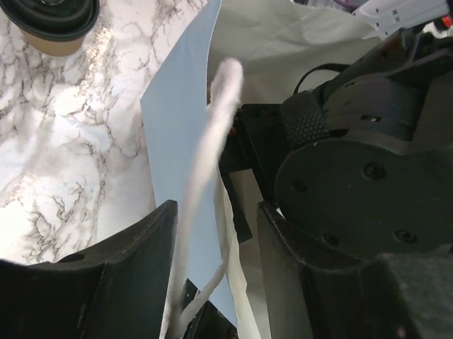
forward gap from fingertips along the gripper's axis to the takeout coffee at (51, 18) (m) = 0.197
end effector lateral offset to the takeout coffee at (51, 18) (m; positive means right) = -0.161
